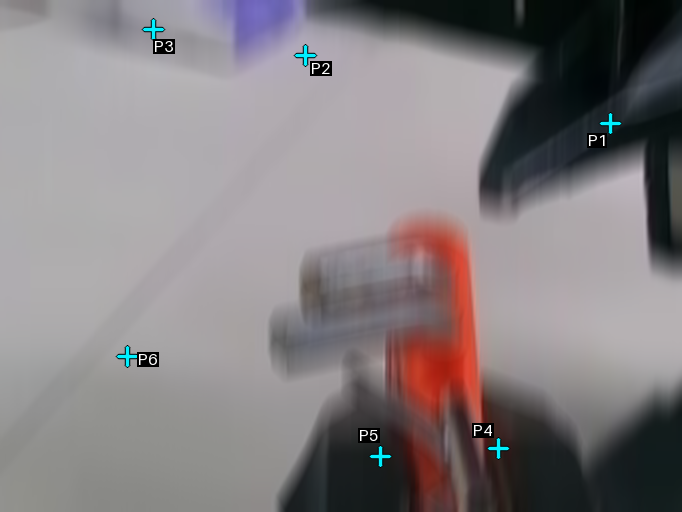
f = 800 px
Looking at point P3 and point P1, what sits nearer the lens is point P1.
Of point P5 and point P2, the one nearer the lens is point P5.
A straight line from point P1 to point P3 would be 50cm long.
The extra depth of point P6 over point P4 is 21cm.
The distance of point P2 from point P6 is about 37cm.
